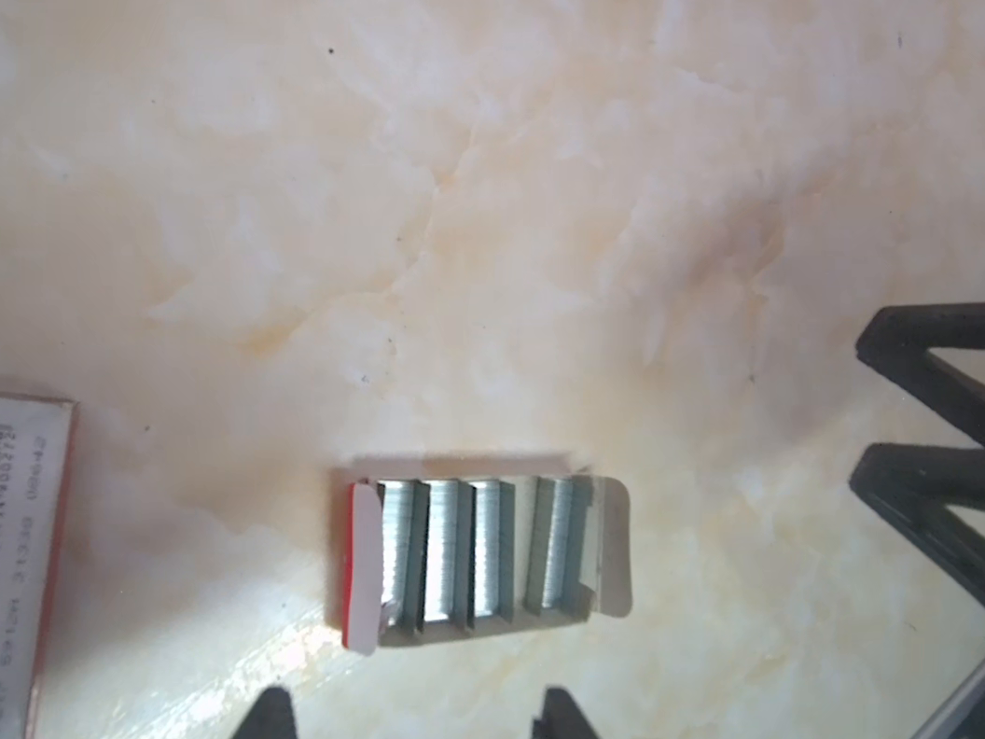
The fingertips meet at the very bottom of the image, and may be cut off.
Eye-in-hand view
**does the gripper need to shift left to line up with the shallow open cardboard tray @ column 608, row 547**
no

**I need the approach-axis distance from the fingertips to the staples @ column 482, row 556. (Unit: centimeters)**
7.1

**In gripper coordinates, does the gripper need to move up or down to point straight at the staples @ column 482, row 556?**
down

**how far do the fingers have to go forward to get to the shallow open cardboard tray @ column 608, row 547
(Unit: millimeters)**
85

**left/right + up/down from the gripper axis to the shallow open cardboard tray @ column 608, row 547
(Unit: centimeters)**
6.2 right, 4.4 down

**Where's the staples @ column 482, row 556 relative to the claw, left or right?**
right

